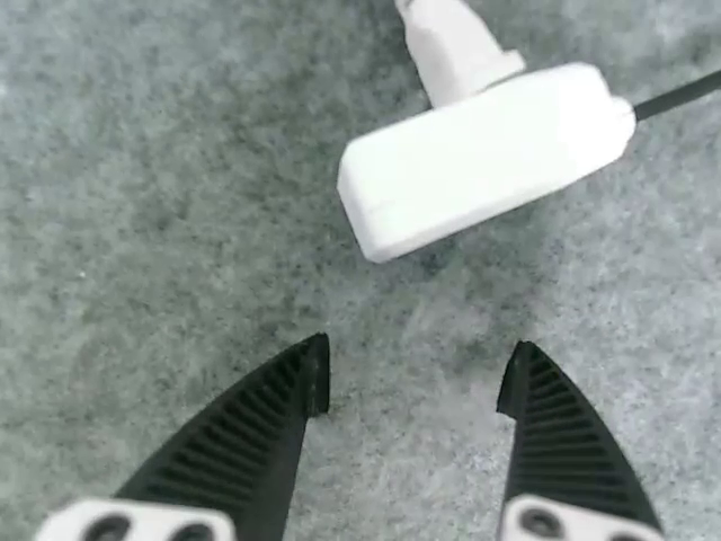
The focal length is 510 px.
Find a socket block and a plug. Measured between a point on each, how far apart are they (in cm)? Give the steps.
Socket block: at (484, 157), depth ≈ 8.6 cm
Plug: at (451, 40), depth ≈ 9.5 cm
Gap across the image ≈ 2.4 cm
Depth gap = 9.5 - 8.6 = 0.9 cm
Distance = √(gap across the image² + depth gap²) = √(2.4² + 0.9²) = 2.6 cm
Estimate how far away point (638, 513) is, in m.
0.076
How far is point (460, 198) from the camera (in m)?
0.086
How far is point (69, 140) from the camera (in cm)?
11.6
